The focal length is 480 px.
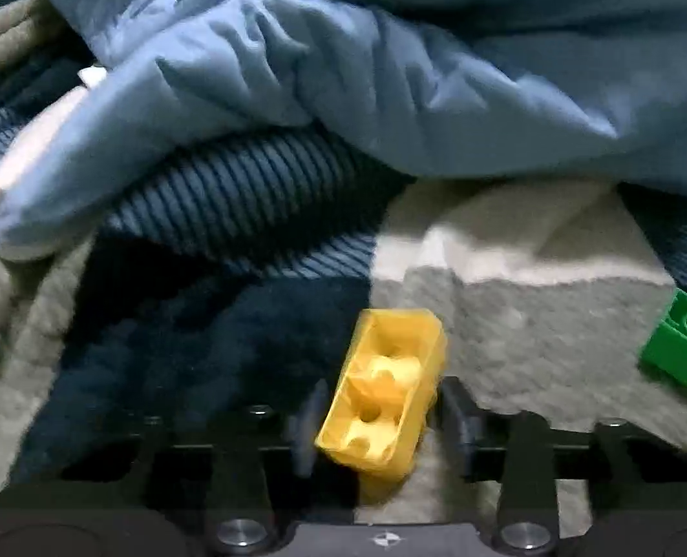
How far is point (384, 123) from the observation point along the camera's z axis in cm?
21.1

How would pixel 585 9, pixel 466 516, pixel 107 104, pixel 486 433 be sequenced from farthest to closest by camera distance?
pixel 585 9 → pixel 107 104 → pixel 466 516 → pixel 486 433

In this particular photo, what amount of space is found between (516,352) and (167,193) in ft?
0.505

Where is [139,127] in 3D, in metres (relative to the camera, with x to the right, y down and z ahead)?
(-0.082, -0.060, 0.173)

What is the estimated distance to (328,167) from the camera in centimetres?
21.7

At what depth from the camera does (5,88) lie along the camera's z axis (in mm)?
285

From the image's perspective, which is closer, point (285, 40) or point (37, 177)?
point (37, 177)

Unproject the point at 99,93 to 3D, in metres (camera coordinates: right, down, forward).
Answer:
(-0.101, -0.075, 0.169)

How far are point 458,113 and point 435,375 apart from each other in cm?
12.1

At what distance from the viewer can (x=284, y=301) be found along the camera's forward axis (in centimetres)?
19.7

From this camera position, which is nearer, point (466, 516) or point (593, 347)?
point (466, 516)

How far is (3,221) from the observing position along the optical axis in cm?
16.9

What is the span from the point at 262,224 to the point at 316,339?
57 mm

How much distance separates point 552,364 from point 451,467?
6.4 centimetres

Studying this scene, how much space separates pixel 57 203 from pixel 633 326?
24.7cm

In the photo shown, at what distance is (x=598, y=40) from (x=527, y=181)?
0.086 metres

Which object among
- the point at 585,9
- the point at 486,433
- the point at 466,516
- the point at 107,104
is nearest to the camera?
the point at 486,433

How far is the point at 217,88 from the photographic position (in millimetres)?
184

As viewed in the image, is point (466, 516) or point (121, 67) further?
point (121, 67)

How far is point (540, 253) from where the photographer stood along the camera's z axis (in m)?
0.221

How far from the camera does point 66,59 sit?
30.7 centimetres

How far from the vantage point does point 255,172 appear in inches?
7.95

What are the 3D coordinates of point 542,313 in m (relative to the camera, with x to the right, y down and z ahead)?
(0.084, 0.015, 0.191)
